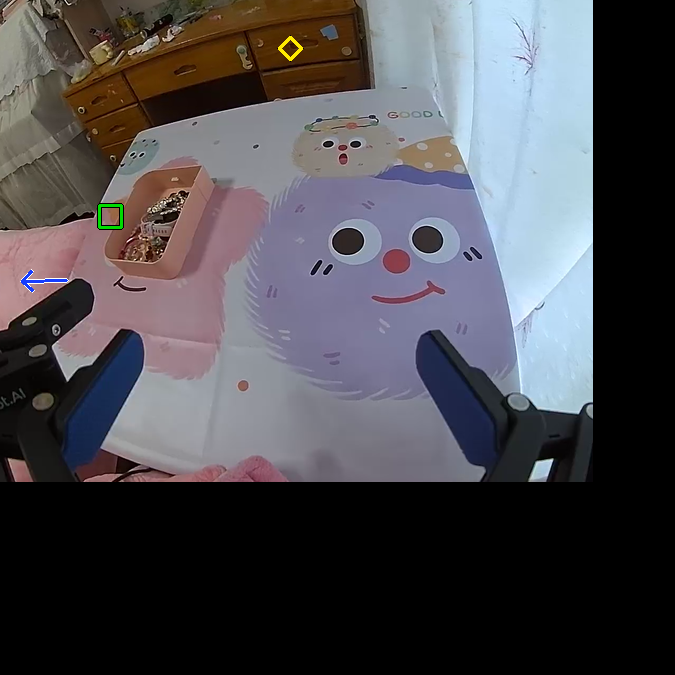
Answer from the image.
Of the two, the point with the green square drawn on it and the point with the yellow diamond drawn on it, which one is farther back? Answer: point with the yellow diamond drawn on it
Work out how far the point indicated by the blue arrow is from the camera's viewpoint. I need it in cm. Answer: 68.1
